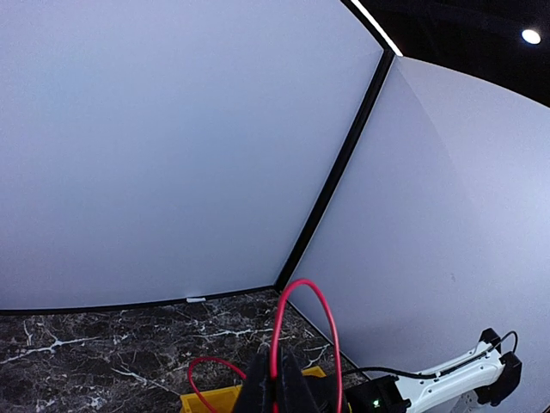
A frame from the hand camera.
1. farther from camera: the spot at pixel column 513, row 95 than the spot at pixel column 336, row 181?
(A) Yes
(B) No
(B) No
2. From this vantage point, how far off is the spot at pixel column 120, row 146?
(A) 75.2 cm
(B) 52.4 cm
(B) 52.4 cm
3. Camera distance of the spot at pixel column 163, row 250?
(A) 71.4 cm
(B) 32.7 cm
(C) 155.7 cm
(A) 71.4 cm
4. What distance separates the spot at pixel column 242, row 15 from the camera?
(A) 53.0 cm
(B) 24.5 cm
(A) 53.0 cm
